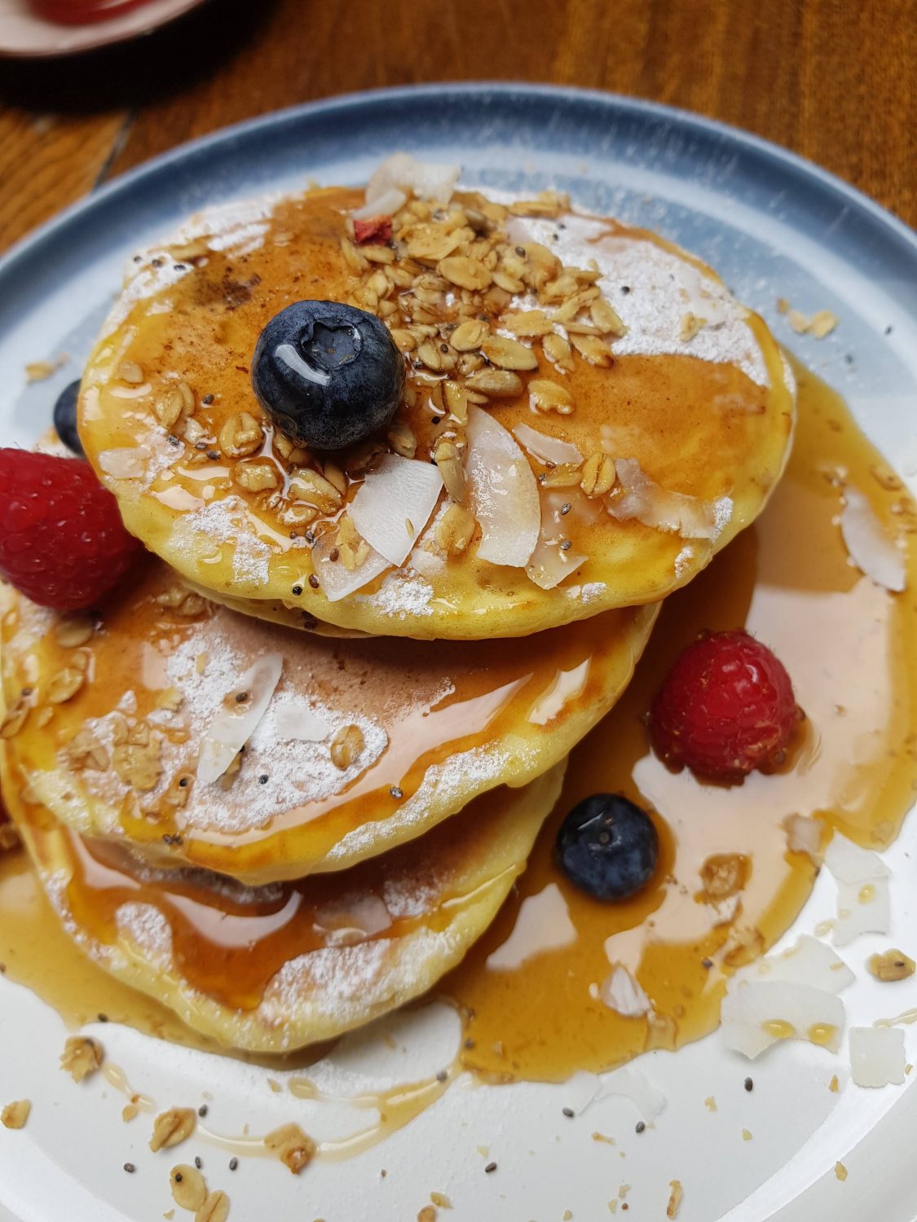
Question: The raspberry at (724, 708): how wide, in cm? Leave out the unit.
Answer: 2.1

Question: Can you estimate how wide the blueberry at (327, 374) actually is, in cm? Leave out the unit.
Answer: 1.9

Question: Find the true width of the coconut flake at (500, 491). In cm, please. Leave out the unit.
Answer: 0.9

Question: How far does the golden pancake at (481, 440) extend at its longest, in cm? Leave out the unit.
Answer: 9.4

